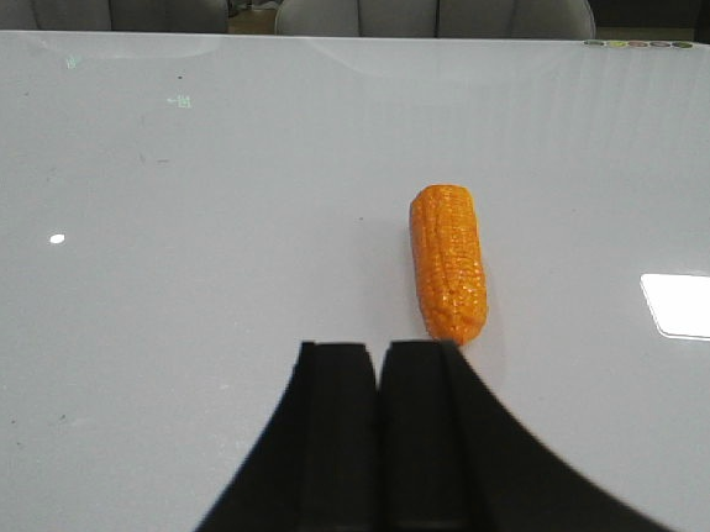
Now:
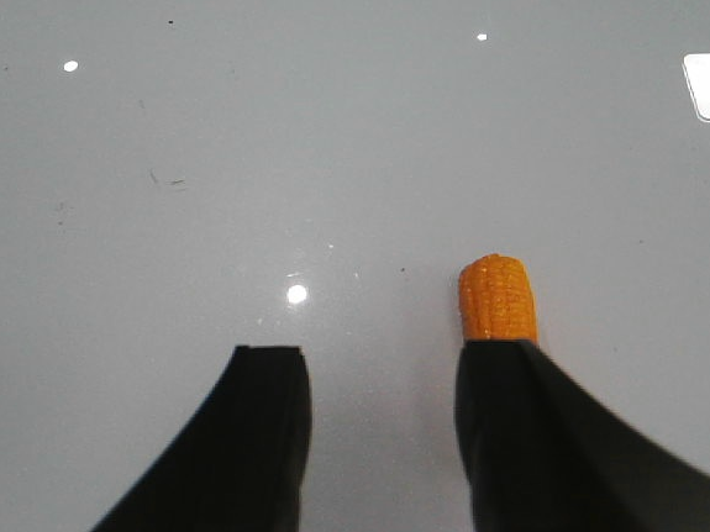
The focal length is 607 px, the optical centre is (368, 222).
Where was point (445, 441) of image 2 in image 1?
[388, 324]
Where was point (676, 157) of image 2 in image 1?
[604, 165]
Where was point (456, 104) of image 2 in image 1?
[418, 128]
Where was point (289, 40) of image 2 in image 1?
[280, 89]
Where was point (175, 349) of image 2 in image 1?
[136, 257]
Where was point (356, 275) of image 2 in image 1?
[317, 219]
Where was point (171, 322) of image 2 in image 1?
[136, 240]
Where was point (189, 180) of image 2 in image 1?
[174, 158]
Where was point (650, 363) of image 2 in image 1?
[583, 281]
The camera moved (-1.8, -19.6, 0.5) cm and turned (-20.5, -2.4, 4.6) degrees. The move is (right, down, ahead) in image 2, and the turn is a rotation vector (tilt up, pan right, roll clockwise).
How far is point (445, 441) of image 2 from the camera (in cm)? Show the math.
Match in image 1: (388, 324)
Lens distortion: small
Without the rotation = (388, 324) rotated by (20.5, 2.4, -4.6) degrees = (413, 102)
Shift in y = 102 - 441 = -339 px
Pixels from centre = 102 - 222 = -120 px
Depth = (focal length * move down - pixels from centre * move ahead) / shift = (607 * (-19.6) - (-120) * 0.5) / (-339) = (-11897.2 - (-60)) / (-339) = -11837.2 / (-339) = 34.9 cm
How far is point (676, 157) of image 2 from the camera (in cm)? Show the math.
Match in image 1: (604, 165)
Lens distortion: small
Without the rotation = (604, 165) rotated by (20.5, 2.4, -4.6) degrees = (647, -99)
Shift in y = -99 - 157 = -256 px
Pixels from centre = -99 - 222 = -321 px
Depth = (focal length * move down - pixels from centre * move ahead) / shift = (607 * (-19.6) - (-321) * 0.5) / (-256) = (-11897.2 - (-160.5)) / (-256) = -11736.7 / (-256) = 45.8 cm
